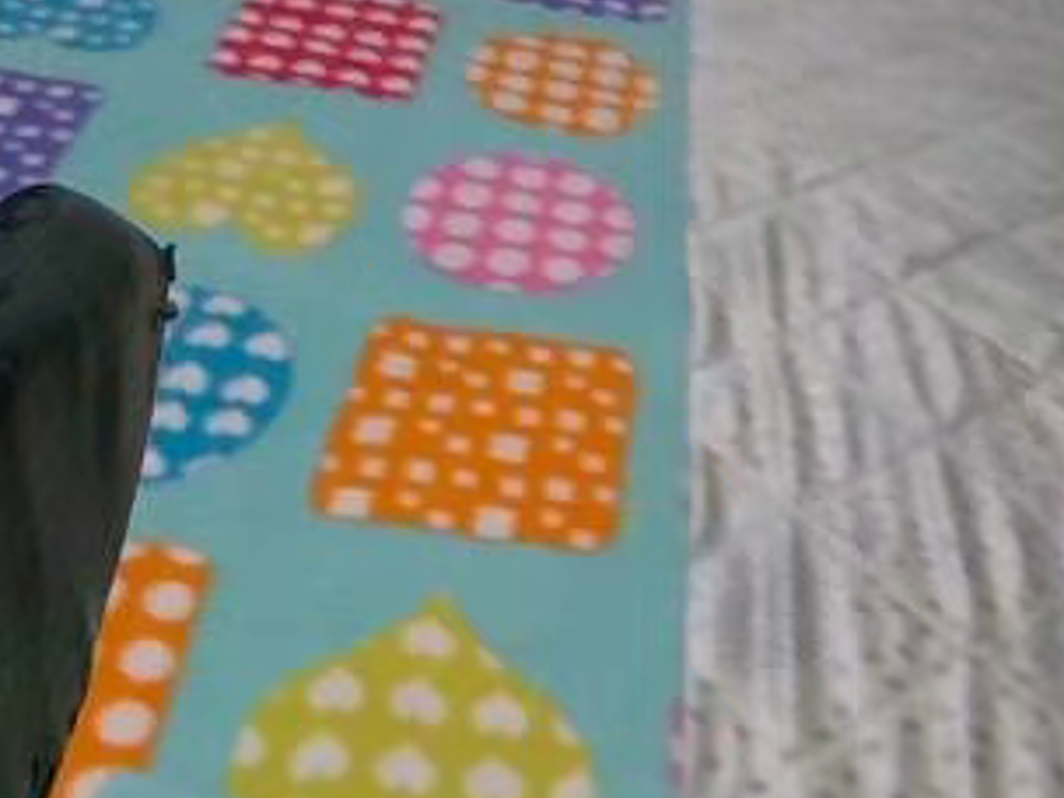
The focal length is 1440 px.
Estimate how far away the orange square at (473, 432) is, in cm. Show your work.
Actual size ≈ 13.4 cm
Endpoints: (339, 414), (626, 454)
Size in the image = √((626 - 339)² + (454 - 414)²) = 290 px
Distance = focal length × actual size / size in the image = 1440 × 13.4 / 290 = 66.5 cm
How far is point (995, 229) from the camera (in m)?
0.86
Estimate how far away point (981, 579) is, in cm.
62.1
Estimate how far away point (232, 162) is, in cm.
82.6
